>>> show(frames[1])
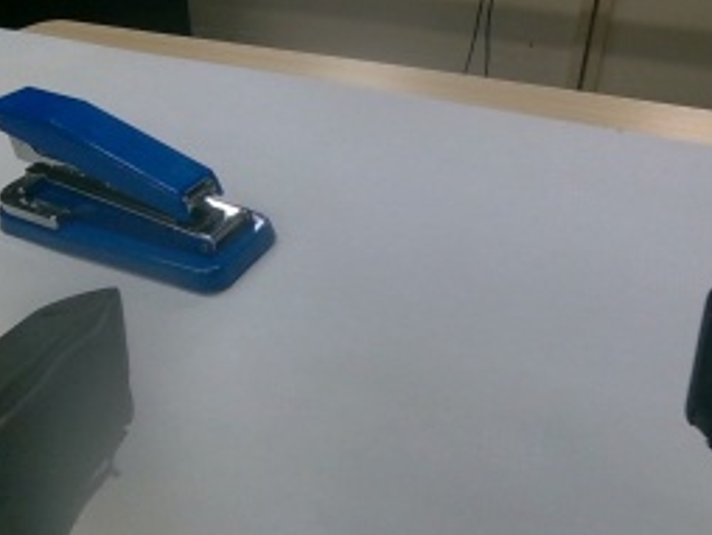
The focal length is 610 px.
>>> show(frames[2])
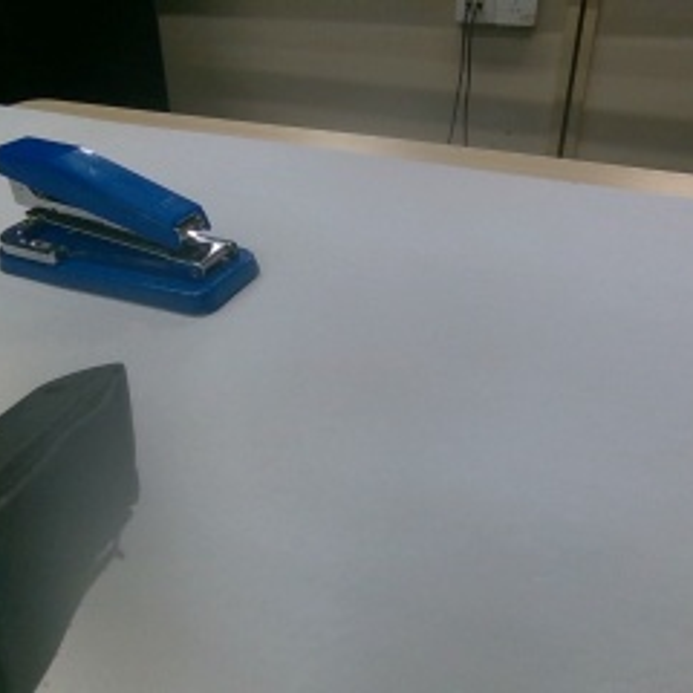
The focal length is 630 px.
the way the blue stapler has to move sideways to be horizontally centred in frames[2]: right.
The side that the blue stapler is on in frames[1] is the left.
